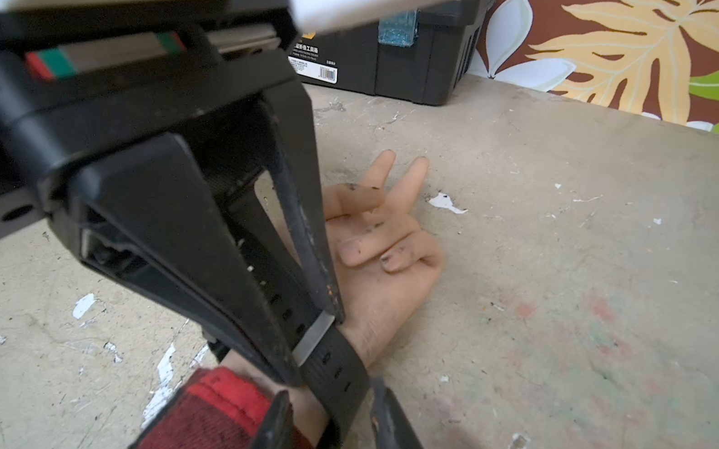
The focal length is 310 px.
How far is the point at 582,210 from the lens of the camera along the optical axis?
0.904 feet

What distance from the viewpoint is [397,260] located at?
0.148 meters

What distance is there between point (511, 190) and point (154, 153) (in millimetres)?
294

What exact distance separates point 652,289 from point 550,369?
10.3 cm

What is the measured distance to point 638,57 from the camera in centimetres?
43.8

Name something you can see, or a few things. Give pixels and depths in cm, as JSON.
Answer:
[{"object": "table", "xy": [557, 290], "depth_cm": 21.2}]

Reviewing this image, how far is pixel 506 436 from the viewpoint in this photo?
147mm

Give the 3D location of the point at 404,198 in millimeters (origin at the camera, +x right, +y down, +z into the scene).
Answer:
(29, -16, 210)

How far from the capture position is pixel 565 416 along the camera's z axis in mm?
156

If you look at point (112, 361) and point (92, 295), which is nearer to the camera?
point (112, 361)

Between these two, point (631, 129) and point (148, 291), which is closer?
point (148, 291)

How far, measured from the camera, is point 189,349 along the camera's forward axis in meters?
0.166

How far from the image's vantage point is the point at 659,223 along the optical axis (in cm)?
26.6

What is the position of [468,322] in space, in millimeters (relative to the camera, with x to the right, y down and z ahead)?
(64, 55, 190)

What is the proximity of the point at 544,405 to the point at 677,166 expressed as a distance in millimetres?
314

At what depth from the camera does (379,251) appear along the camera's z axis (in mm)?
151

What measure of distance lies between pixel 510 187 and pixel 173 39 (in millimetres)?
290
